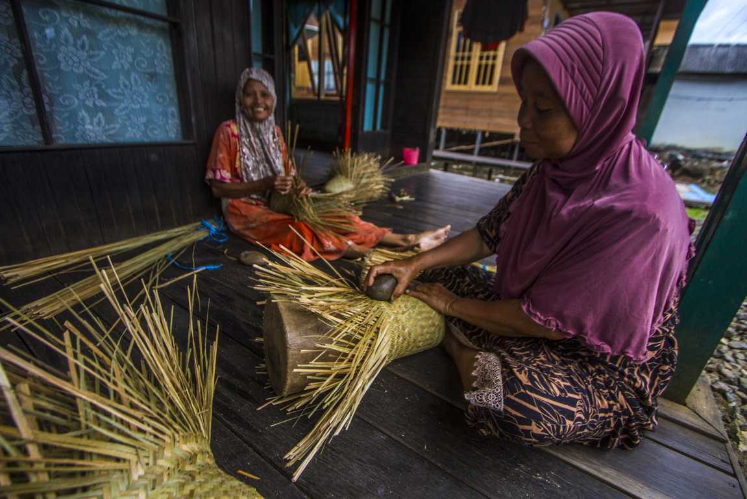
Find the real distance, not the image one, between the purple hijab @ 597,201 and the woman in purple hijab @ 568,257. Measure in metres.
0.117 m.
